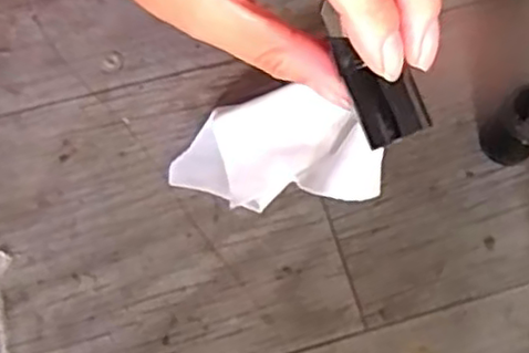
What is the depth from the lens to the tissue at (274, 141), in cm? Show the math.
Opposite edges: (167, 175), (383, 152)
Real size parallel to the image plane ≈ 8.7 cm
Apparent size = sqrt((383 - 167)^2 + (175 - 152)^2) = 217 px
Focal length ≈ 740 px
Distance = focal length * real size / apparent size = 740 * 8.7 / 217 = 29.7 cm
